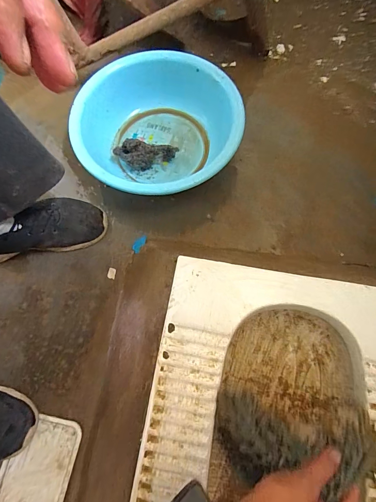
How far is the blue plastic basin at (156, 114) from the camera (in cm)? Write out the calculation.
Endpoints: (67, 123), (245, 123)
True span ≈ 39.6 cm
Span in pixels = 245 - 67 = 178 px
Focal length ≈ 310 px
Distance = focal length · true span / span in pixels = 310 · 39.6 / 178 = 69.0 cm
